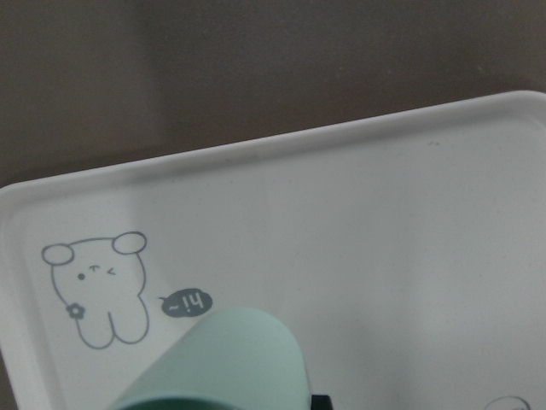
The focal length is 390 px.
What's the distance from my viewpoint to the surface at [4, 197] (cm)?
20.7 centimeters

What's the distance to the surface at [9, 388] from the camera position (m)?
0.234 meters

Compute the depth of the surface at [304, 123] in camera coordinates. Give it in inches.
7.8 inches

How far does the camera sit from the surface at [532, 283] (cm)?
20.1 centimeters

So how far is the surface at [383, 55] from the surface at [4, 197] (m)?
0.207 meters

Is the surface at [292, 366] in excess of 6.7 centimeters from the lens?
Yes

